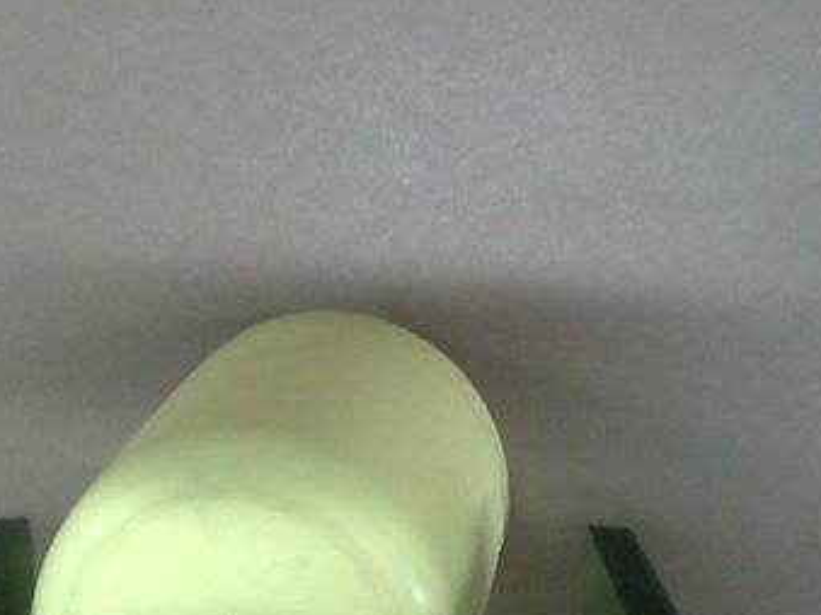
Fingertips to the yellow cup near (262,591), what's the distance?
Estimated at 0.052 meters.
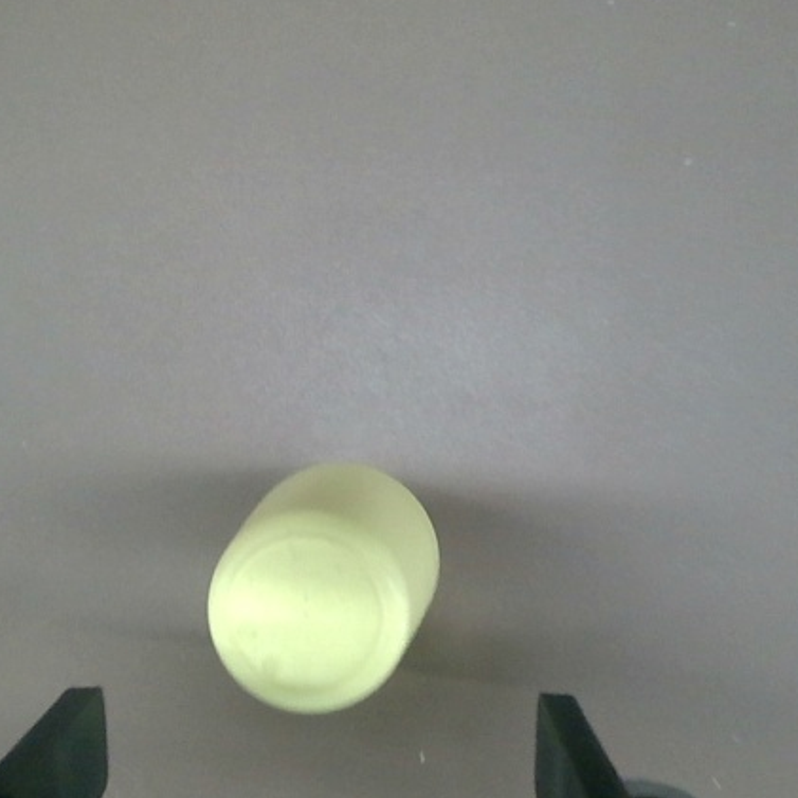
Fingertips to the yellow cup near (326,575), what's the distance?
Estimated at 0.042 meters.
